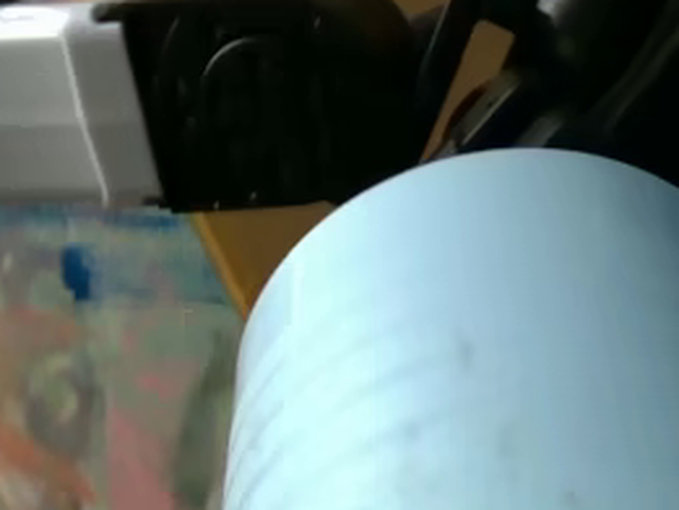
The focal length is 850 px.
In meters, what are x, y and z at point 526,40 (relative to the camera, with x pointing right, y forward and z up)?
(0.049, 0.216, 0.056)

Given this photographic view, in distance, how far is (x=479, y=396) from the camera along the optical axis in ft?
0.242

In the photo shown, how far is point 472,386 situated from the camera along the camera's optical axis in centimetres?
7.5

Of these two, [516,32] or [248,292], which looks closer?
[516,32]

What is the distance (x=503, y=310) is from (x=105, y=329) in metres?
0.990

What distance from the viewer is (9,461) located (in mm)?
1106

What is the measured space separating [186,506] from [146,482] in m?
0.054

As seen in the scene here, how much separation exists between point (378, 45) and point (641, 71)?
2.65 inches

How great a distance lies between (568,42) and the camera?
0.207m

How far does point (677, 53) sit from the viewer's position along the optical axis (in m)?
0.180

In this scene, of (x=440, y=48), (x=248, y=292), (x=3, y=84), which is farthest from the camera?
(x=248, y=292)

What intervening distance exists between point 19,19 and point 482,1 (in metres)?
0.119

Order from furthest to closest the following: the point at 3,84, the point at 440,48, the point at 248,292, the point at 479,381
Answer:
the point at 248,292 → the point at 3,84 → the point at 440,48 → the point at 479,381

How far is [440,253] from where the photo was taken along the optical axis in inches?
3.54

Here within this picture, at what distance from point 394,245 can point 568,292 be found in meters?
0.021

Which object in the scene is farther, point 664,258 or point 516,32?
point 516,32

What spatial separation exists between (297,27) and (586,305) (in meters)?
0.154

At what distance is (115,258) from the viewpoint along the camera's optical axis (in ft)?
3.284

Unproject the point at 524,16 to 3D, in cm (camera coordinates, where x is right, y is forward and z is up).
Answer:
(4.8, 21.6, 6.2)

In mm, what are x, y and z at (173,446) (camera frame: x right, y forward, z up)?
(-190, 1065, -229)

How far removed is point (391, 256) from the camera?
3.68 inches

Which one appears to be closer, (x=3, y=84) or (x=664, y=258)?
(x=664, y=258)

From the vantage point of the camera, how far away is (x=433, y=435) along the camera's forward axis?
0.072 meters
